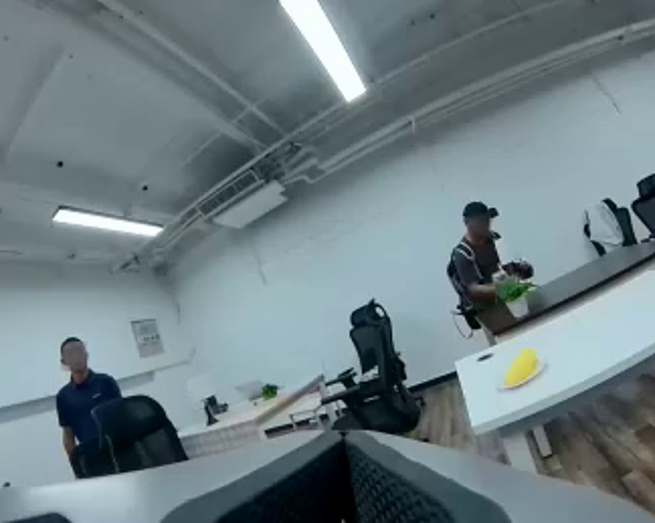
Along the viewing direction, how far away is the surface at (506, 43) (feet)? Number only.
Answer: 10
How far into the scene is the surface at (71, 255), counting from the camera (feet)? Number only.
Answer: 11
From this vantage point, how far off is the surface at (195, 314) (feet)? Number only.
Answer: 16
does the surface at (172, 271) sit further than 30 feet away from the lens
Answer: no
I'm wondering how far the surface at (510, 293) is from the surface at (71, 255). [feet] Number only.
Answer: 15
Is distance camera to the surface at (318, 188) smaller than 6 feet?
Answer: no
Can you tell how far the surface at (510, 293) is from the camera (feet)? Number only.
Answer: 5
